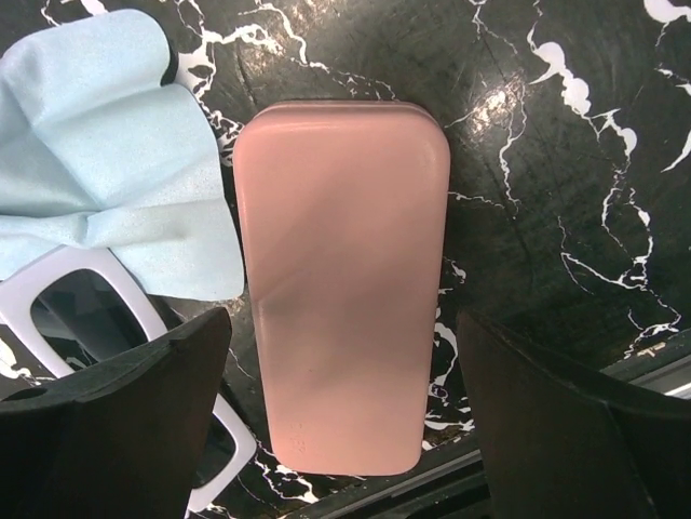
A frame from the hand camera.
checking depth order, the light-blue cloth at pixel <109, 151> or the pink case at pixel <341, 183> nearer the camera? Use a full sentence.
Between the light-blue cloth at pixel <109, 151> and the pink case at pixel <341, 183>, the one closer to the camera is the pink case.
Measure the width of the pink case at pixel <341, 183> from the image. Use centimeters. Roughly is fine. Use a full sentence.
The pink case at pixel <341, 183> is roughly 7 centimetres across.
